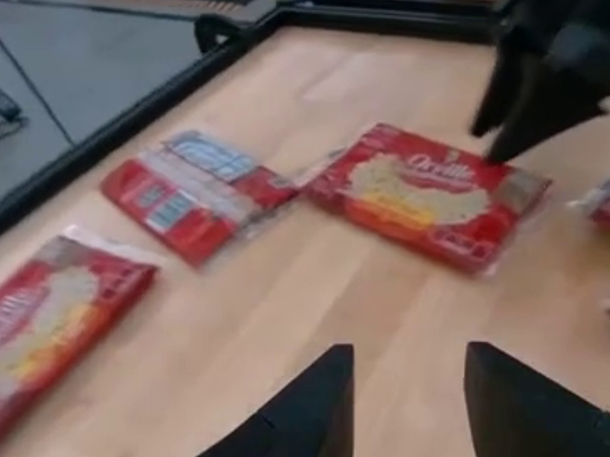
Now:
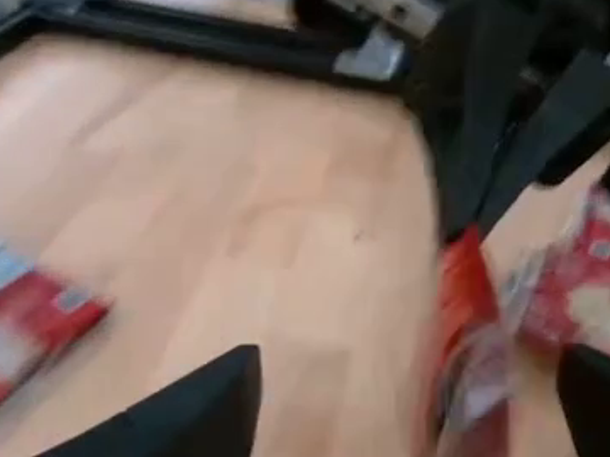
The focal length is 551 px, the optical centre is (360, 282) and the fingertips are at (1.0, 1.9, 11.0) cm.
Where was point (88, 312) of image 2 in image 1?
[287, 190]
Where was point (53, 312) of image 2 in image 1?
[268, 187]
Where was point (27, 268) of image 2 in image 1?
[258, 163]
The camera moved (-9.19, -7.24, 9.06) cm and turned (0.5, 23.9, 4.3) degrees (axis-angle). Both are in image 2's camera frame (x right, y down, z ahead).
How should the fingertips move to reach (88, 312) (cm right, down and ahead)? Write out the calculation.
In image 1: (287, 190)
Lens distortion: small
Without the rotation = (287, 190) rotated by (-0.5, -23.9, -4.3) degrees = (15, 197)
Shift in y = 197 - 312 = -115 px
Pixels from centre = 197 - 282 = -85 px
Depth = (focal length × move down - pixels from centre × move ahead) / shift = (551 × (-7.24) - (-85) × 9.06) / (-115) = (-3989.24 - (-770.1)) / (-115) = -3219.14 / (-115) = 28.0 cm
Right of the camera = (x - centre x) × depth / focal length = (88 - 360) × 28.0 / 551 = -13.8 cm
Down from the camera = (y - centre y) × depth / focal length = (312 - 282) × 28.0 / 551 = 1.5 cm
From the fingertips = (right, down, depth) - fingertips = (-13.8, 1.5, 28.0) - (1.0, 1.9, 11.0) = (-14.8, -0.4, 17.0) cm
Between the fingers? no
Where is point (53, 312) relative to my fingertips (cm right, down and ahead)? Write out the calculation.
In image 1: (268, 187)
Lens distortion: small
Without the rotation = (268, 187) rotated by (-0.5, -23.9, -4.3) degrees = (-11, 193)
Shift in y = 193 - 312 = -119 px
Pixels from centre = 193 - 282 = -89 px
Depth = (focal length × move down - pixels from centre × move ahead) / shift = (551 × (-7.24) - (-89) × 9.06) / (-119) = (-3989.24 - (-806.34)) / (-119) = -3182.9 / (-119) = 26.7 cm
Right of the camera = (x - centre x) × depth / focal length = (53 - 360) × 26.7 / 551 = -14.9 cm
Down from the camera = (y - centre y) × depth / focal length = (312 - 282) × 26.7 / 551 = 1.5 cm
From the fingertips = (right, down, depth) - fingertips = (-14.9, 1.5, 26.7) - (1.0, 1.9, 11.0) = (-15.9, -0.4, 15.7) cm
Between the fingers? no
